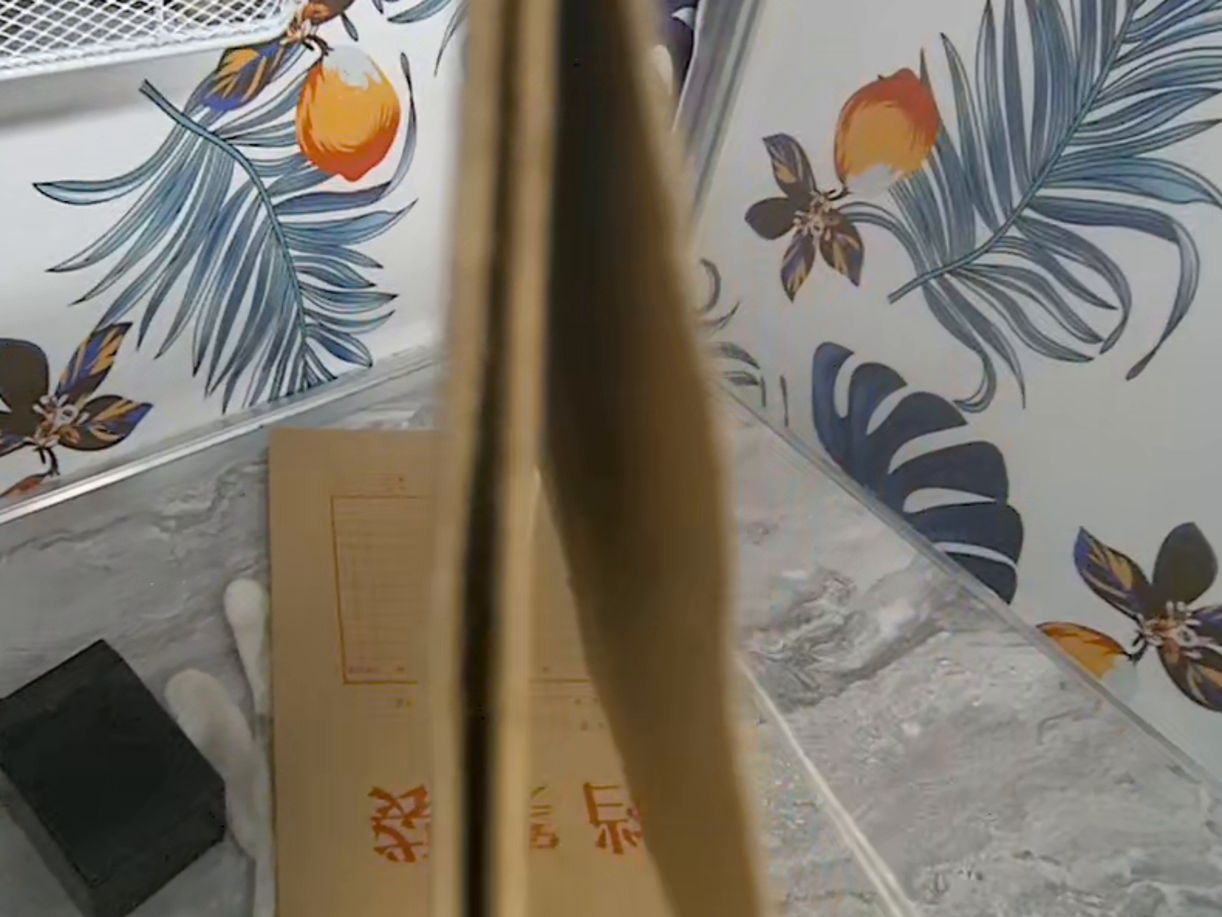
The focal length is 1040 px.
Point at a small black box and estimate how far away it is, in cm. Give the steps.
Position in the image: (99, 783)
Edge pixels: (28, 682), (174, 876)
Apparent size = sqrt((174 - 28)^2 + (876 - 682)^2) = 243 px
Physical size: about 10.8 cm
Distance = focal length * physical size / apparent size = 1040 * 10.8 / 243 = 46.2 cm
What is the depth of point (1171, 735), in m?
0.69
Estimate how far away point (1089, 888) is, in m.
0.56
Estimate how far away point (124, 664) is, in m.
0.50
